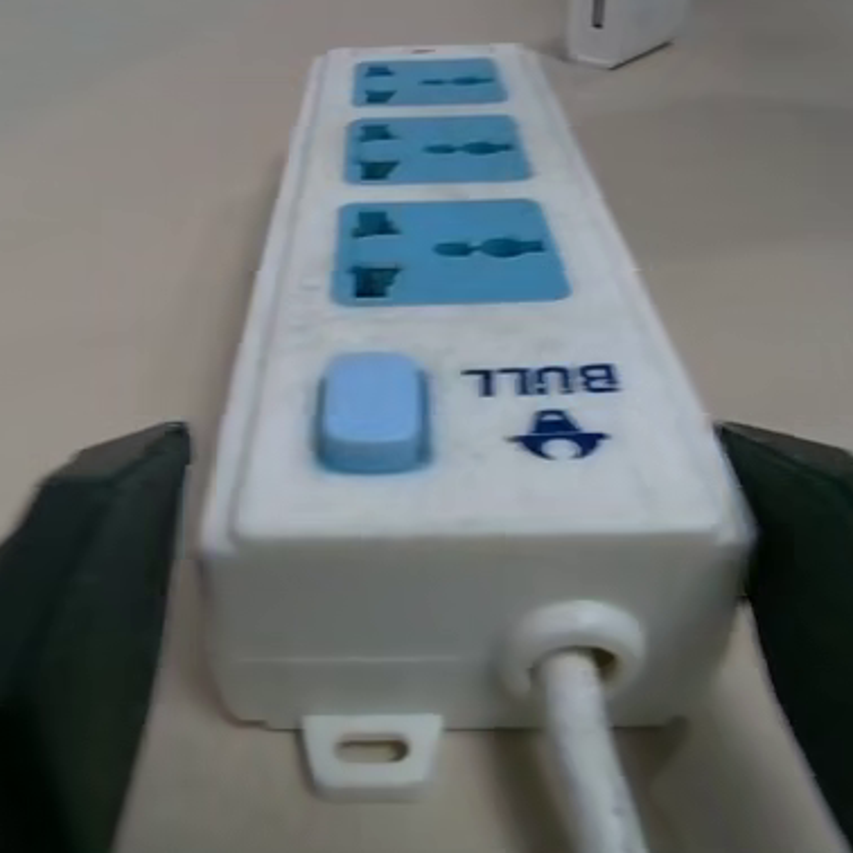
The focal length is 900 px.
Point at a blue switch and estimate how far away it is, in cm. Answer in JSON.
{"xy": [373, 423], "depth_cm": 9.5}
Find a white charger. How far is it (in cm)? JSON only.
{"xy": [628, 5], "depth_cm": 29.2}
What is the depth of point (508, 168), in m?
0.16
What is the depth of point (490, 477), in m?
0.09
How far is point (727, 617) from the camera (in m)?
0.09
